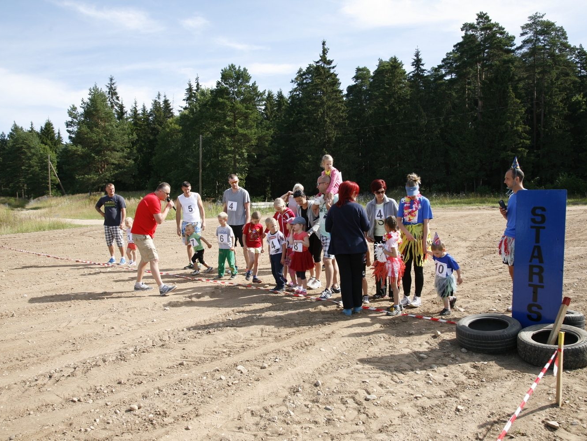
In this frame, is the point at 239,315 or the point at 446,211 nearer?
the point at 239,315

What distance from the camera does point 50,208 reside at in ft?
116

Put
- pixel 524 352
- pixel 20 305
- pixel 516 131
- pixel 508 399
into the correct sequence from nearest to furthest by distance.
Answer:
pixel 508 399
pixel 524 352
pixel 20 305
pixel 516 131

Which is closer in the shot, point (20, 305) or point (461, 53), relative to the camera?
point (20, 305)

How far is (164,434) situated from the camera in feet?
12.0

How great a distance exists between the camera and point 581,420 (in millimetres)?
3668

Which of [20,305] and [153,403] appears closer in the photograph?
[153,403]

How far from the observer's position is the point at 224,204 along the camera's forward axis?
30.9 ft

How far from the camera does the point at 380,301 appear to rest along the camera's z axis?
739cm

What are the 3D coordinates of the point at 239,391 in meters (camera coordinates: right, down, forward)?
(-0.57, 1.80, 4.36)

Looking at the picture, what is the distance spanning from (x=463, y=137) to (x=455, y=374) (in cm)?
4228

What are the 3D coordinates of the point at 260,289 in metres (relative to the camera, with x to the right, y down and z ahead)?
(-0.68, 1.39, 8.45)

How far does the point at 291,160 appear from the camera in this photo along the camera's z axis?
5847 cm

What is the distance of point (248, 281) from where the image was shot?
29.7 ft

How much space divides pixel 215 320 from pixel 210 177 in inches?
1872

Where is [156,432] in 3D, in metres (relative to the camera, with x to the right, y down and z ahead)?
(-1.21, 1.88, 3.68)

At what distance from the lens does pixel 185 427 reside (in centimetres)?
373

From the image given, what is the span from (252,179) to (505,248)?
5720cm

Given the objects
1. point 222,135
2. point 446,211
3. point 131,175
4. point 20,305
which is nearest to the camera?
point 20,305

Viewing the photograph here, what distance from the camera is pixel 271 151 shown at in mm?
57278

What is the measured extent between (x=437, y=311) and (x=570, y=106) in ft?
143

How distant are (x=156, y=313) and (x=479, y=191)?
37.3 metres

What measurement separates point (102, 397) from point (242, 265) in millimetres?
6709
